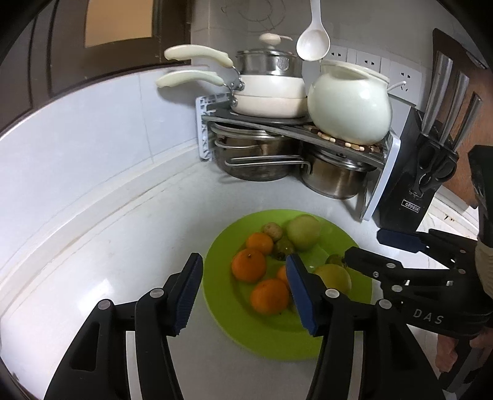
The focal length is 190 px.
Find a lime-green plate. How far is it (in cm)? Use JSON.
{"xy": [277, 338], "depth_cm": 15.9}
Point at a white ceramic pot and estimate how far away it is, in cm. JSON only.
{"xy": [348, 105], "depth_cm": 21.3}
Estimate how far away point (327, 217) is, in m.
0.32
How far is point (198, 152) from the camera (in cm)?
45.7
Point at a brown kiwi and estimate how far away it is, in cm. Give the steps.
Pixel: (272, 231)
Endpoints: (265, 224), (281, 237)
Size in the image = √((281 - 265)² + (237 - 224)²) = 21 px
Physical size ≈ 2.9 cm
Distance from the camera = focal length × physical size / size in the image = 190 × 2.9 / 21 = 26.2 cm
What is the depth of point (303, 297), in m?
0.08
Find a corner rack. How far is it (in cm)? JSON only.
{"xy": [296, 129], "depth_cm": 30.4}
